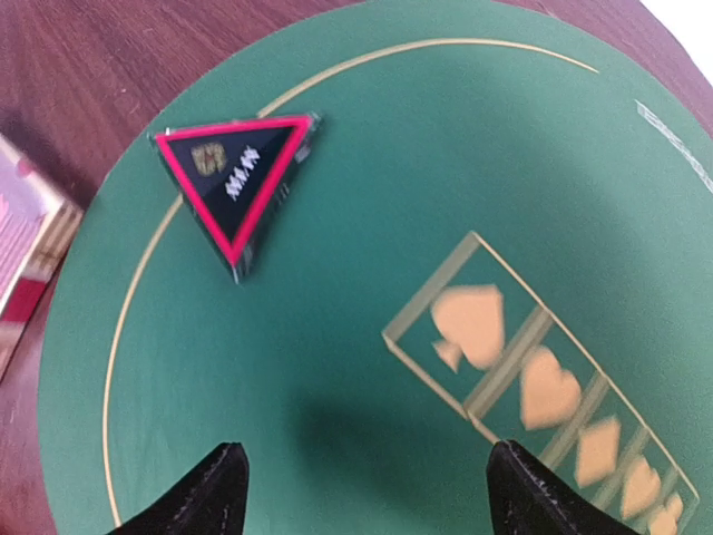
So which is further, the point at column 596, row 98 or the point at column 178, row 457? the point at column 596, row 98
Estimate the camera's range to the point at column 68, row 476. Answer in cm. about 10.3 centimeters
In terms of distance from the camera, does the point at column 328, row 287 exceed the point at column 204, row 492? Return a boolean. true
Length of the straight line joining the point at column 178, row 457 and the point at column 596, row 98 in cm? about 26.3 centimeters
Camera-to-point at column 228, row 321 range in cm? about 12.5 centimeters
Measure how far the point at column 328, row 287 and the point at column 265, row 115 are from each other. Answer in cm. about 7.4 centimeters
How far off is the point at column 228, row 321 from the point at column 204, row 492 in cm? about 6.7 centimeters
